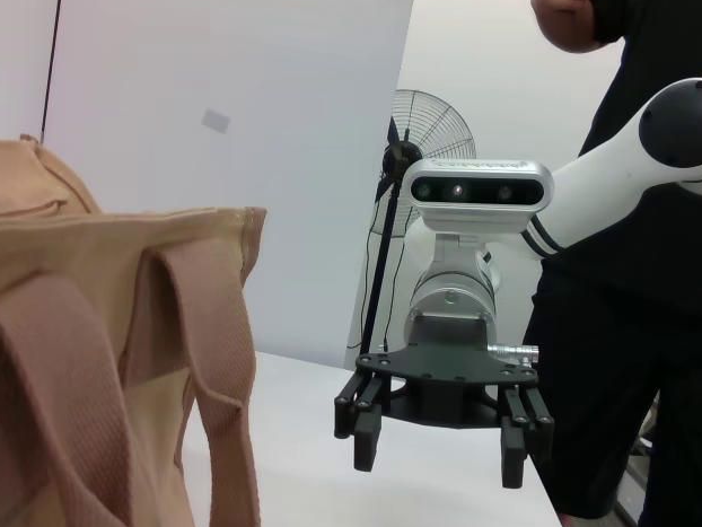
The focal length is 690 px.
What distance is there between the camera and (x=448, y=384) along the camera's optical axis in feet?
1.150

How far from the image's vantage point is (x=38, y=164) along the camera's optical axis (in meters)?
0.315

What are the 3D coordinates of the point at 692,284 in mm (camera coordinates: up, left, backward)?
(-28, -442, -903)

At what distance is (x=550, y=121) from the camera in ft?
8.836

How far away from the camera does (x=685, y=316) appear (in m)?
0.918

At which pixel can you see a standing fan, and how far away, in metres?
(428, 125), 2.732 metres

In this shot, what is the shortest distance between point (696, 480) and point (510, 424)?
0.766m

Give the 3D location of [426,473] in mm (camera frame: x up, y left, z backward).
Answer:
(-192, -68, -630)

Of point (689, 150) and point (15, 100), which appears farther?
point (15, 100)

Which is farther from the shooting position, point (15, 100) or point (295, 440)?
point (15, 100)

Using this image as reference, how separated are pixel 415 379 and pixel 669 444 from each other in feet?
2.534

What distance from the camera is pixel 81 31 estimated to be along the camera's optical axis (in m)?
0.799

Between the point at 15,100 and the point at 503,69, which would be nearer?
the point at 15,100

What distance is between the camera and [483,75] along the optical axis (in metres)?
2.650

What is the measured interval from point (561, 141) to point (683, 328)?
191.1cm

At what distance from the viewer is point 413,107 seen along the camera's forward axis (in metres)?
2.718

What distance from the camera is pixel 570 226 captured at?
595 mm

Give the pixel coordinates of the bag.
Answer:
(106, 362)

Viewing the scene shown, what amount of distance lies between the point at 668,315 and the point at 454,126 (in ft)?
6.236
